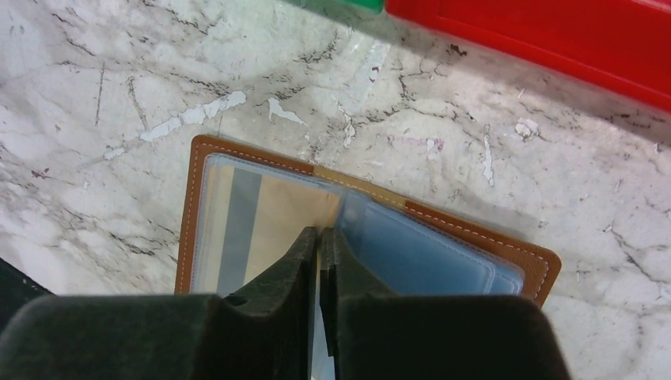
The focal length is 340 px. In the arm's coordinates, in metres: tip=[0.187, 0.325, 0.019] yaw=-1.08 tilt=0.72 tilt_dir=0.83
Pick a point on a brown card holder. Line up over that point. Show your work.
Brown card holder: at (536, 260)
Where the gripper would land: (327, 228)
Error right in the picture ≈ 0.087 m
Error up in the picture ≈ -0.005 m
Picture right, in the arm's axes = (cos(yaw), sin(yaw)) = (cos(-1.08), sin(-1.08)) = (0.471, -0.882)
Picture up, in the arm's axes = (-sin(yaw), cos(yaw)) = (0.882, 0.471)
Move = error right · picture right + error up · picture up = 0.087 · (0.471, -0.882) + (-0.005) · (0.882, 0.471) = (0.037, -0.079) m
Target = tip + move = (0.187, 0.325) + (0.037, -0.079) = (0.224, 0.246) m
Length of the move = √(0.037² + (-0.079)²) = 0.087 m
Lined up to begin with (within 0.02 m)? 0.087 ≥ 0.02, so no
